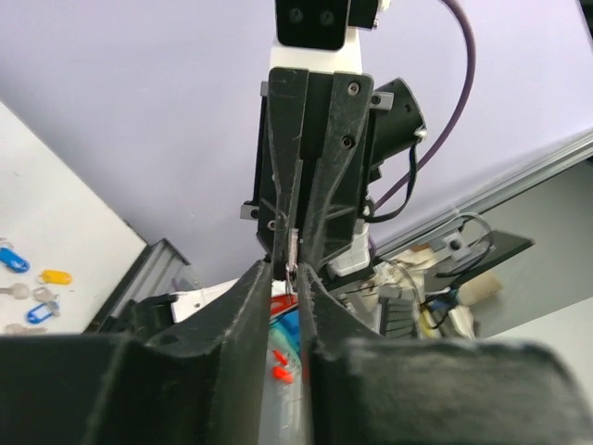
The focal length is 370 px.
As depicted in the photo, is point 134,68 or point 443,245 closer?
point 134,68

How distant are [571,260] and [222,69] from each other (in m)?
2.902

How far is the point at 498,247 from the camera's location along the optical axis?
674 mm

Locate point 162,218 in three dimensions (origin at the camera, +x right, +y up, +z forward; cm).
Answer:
(-30.1, 1.9, 83.1)

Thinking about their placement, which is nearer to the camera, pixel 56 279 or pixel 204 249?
pixel 56 279

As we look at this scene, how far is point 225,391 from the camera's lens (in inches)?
2.65

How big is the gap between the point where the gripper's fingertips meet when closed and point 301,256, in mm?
15

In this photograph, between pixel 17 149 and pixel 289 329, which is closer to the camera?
pixel 17 149

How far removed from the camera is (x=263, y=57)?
66.4 centimetres

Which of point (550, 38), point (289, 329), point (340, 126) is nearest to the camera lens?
point (340, 126)

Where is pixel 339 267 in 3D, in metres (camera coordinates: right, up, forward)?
(0.066, -0.060, 0.539)

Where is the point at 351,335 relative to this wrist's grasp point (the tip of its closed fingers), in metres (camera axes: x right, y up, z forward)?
(0.017, -0.006, -0.073)

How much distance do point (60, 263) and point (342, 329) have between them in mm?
661

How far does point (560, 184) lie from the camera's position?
3099 mm

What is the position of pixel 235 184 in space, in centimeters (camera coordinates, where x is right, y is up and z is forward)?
(-12.6, 9.1, 78.5)

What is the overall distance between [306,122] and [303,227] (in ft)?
0.238

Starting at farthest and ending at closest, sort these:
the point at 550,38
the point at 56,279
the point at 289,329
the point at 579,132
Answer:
1. the point at 289,329
2. the point at 579,132
3. the point at 550,38
4. the point at 56,279

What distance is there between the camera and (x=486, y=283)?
2811 millimetres

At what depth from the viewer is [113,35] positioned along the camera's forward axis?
0.654m

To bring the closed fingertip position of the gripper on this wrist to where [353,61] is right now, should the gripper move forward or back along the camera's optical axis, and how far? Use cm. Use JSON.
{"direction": "forward", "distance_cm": 7.5}

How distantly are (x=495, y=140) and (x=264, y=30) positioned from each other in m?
0.490

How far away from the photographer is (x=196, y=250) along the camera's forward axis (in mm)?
872

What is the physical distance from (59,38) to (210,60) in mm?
277

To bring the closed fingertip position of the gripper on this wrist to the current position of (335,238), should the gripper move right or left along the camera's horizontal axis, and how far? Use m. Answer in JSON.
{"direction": "right", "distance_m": 0.030}

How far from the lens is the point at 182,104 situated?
0.709 metres

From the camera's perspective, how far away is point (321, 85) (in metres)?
0.209

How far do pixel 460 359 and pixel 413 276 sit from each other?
0.802 m
